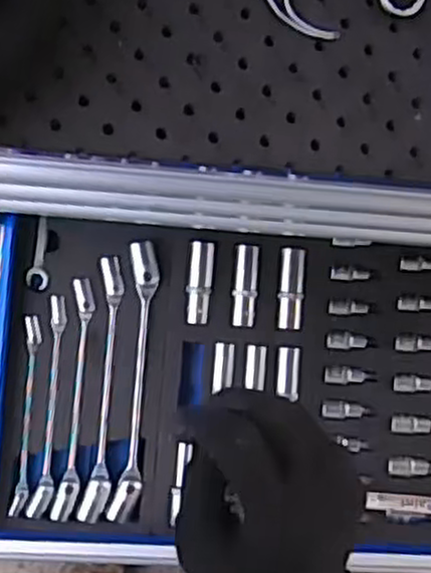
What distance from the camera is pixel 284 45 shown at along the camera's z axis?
13.09 inches

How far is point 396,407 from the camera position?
734 millimetres

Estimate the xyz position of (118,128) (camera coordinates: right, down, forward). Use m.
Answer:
(-0.042, -0.068, 0.326)

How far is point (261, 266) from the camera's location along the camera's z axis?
2.397ft

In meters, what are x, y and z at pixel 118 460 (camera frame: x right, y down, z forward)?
(-0.091, 0.162, 0.711)

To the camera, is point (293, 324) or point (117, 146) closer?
point (117, 146)

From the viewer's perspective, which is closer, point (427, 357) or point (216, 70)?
point (216, 70)

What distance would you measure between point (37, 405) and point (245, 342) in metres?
0.20

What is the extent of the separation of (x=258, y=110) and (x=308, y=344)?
42.6cm

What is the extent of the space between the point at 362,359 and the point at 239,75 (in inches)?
17.92

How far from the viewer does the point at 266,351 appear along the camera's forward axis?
2.388 feet

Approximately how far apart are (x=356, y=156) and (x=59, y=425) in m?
0.47

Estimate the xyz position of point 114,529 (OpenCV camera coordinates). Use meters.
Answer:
(-0.094, 0.226, 0.711)

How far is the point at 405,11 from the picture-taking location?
33.2 cm

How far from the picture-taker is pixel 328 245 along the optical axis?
2.407ft

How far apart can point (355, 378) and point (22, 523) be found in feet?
1.11

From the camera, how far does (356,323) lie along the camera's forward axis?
73.5 centimetres

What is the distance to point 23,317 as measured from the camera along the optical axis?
0.71 meters

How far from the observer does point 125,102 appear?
0.33 metres

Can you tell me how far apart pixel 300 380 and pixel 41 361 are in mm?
246
